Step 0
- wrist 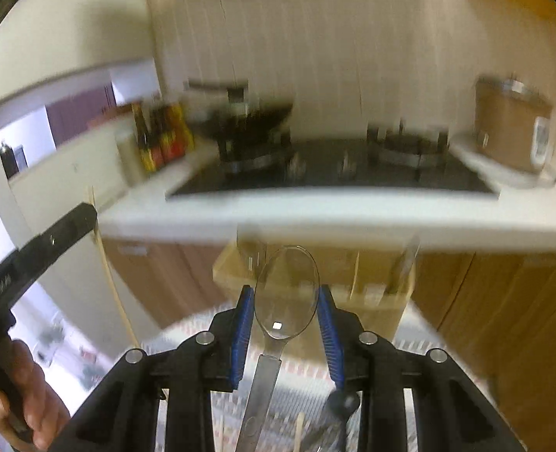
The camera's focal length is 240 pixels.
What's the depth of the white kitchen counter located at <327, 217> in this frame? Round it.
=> 35 centimetres
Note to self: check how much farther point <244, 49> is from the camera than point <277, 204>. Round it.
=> 31 centimetres
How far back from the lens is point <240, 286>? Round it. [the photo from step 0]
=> 22 centimetres
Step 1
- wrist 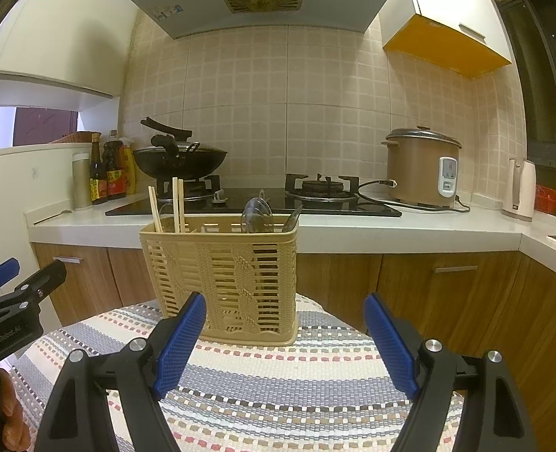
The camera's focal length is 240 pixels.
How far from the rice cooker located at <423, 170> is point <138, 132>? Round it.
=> 117 centimetres
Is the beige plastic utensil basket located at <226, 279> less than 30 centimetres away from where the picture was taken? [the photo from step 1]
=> yep
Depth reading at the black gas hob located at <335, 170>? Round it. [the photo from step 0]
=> 48 centimetres
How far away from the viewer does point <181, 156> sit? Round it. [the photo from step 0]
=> 88 centimetres
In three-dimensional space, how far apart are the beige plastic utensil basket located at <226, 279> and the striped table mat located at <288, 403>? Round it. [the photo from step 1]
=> 14 centimetres
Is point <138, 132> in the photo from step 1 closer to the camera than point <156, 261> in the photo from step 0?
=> nope
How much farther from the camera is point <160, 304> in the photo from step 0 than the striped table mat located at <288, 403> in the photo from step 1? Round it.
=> 54 centimetres
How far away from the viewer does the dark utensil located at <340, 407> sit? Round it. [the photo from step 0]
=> 20 centimetres
